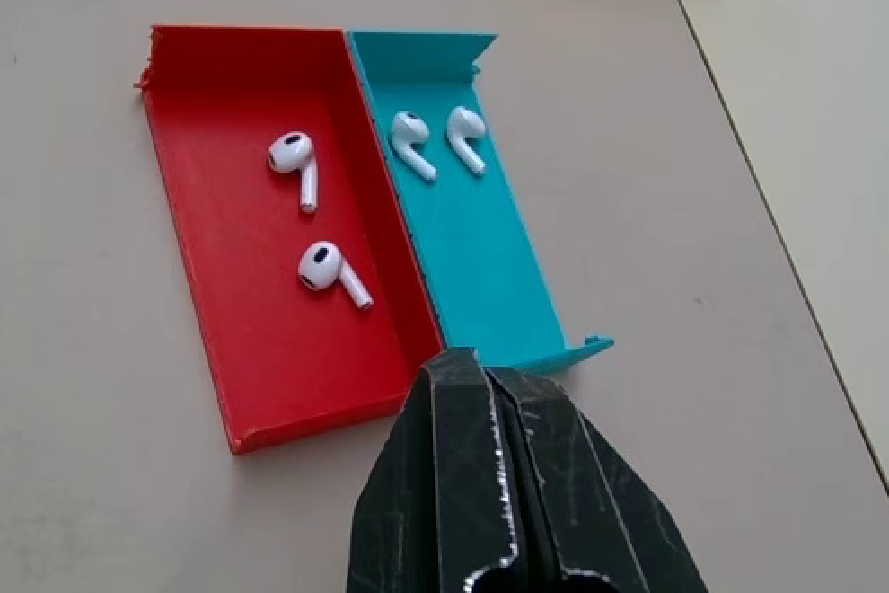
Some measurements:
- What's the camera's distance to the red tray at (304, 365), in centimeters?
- About 25.3 centimeters
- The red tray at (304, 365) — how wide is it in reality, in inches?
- About 3.1 inches
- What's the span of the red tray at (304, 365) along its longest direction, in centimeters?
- About 14.7 centimeters
